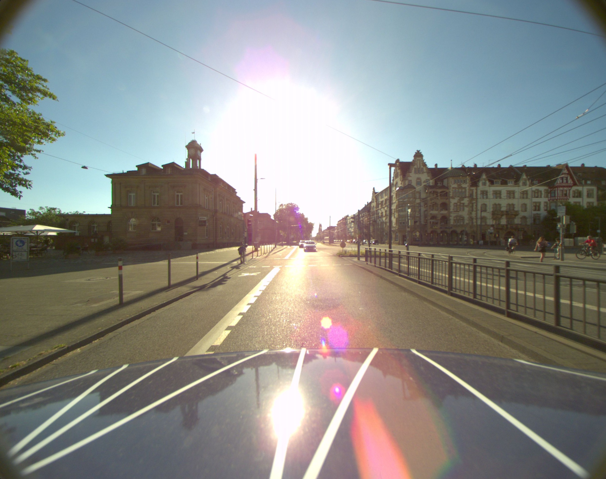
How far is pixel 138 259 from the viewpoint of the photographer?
18267 millimetres

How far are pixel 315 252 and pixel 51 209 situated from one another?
75.9 metres

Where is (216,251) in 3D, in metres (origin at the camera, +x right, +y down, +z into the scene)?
(-11.13, 1.18, 26.90)

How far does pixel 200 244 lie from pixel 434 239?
186ft

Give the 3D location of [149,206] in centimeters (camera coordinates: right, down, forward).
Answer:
(-2132, -481, 2935)

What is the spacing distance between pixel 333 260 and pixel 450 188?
179 feet

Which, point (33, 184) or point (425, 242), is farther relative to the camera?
point (425, 242)

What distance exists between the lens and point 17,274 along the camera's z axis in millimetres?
10133

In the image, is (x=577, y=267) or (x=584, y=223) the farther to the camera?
(x=584, y=223)

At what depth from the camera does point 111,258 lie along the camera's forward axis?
19399 millimetres

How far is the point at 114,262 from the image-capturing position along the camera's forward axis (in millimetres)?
17028

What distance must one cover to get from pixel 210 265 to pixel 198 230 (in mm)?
17380

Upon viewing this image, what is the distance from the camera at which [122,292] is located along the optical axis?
6.72 meters

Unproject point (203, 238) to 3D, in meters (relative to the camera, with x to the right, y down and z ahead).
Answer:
(-14.59, -0.48, 30.76)

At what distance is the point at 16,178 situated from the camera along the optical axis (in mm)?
12621

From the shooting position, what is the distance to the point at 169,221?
30421mm

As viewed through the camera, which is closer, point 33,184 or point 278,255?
point 33,184

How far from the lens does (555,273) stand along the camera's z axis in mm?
10424

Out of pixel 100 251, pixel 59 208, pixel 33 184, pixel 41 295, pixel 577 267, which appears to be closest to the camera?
pixel 41 295

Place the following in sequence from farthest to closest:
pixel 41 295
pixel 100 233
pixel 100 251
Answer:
pixel 100 233 → pixel 100 251 → pixel 41 295

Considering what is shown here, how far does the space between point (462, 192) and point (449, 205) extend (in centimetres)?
473

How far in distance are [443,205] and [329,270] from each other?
195 feet

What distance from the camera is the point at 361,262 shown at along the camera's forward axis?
1443 cm
